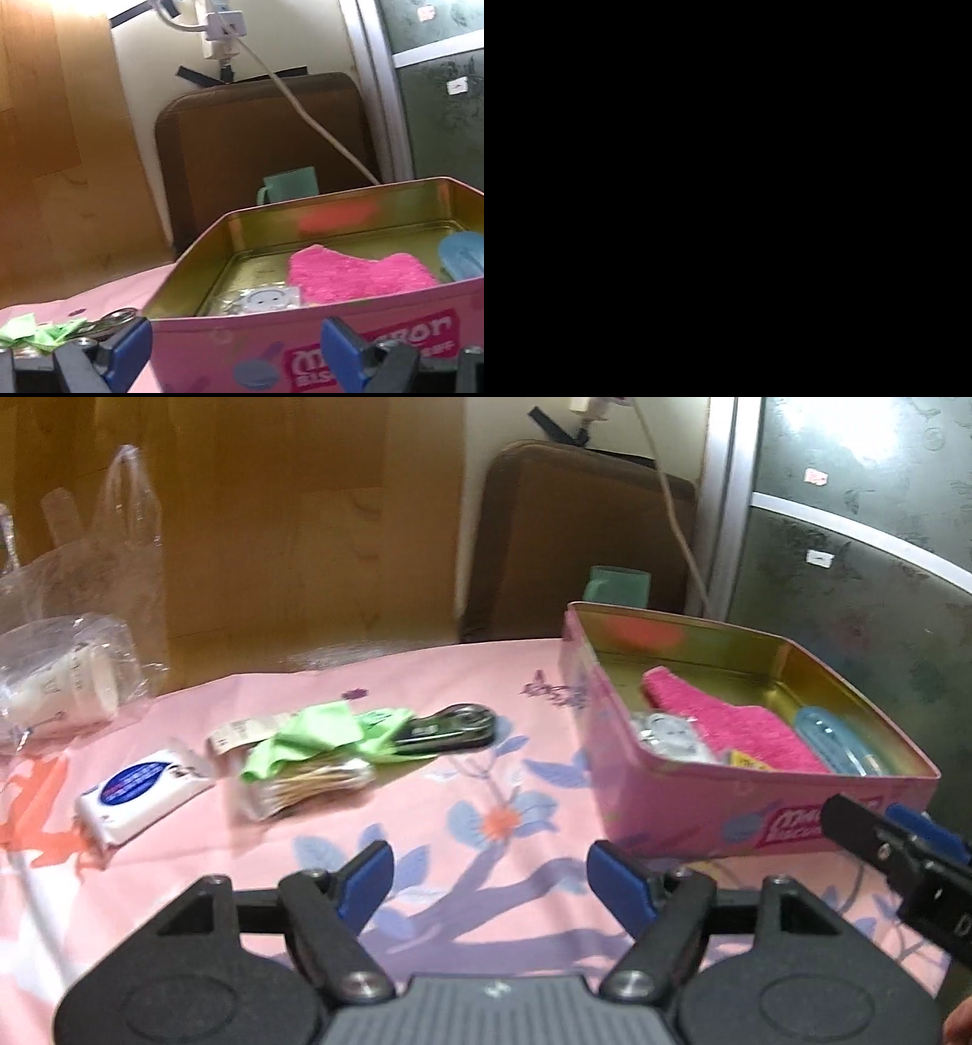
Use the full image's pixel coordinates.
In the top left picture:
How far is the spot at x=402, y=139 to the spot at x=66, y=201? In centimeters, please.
Roughly 55.3 centimeters in a straight line.

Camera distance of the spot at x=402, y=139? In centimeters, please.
The depth is 62.3 centimeters.

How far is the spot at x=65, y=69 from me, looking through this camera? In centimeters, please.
The depth is 54.4 centimeters.

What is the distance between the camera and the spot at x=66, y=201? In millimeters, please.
It's roughly 570 millimeters from the lens.

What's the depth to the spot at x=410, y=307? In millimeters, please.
199 millimeters, roughly.

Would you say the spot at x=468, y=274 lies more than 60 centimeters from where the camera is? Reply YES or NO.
NO

